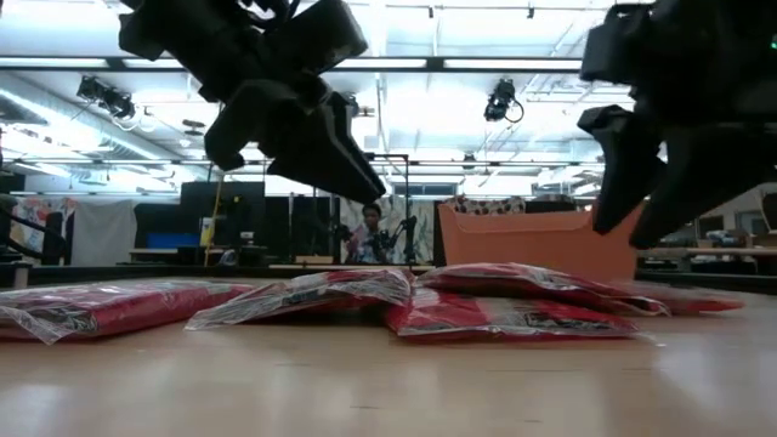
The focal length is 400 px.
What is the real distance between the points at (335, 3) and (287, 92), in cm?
9.1
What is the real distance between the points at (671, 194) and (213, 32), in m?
0.310
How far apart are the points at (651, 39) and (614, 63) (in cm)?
2.1
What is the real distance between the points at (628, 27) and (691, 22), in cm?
2.9
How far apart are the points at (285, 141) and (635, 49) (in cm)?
21.6
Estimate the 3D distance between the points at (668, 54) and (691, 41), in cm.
1.1
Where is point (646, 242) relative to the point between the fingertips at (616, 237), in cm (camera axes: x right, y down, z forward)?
0.5, 0.2, -2.5
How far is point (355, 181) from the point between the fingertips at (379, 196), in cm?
3.0
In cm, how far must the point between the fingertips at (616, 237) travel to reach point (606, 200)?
3.1
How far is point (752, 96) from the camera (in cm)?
18.8
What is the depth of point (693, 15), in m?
0.209
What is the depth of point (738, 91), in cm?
19.7
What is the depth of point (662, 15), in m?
0.211
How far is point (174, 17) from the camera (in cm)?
26.5
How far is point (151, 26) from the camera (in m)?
0.275
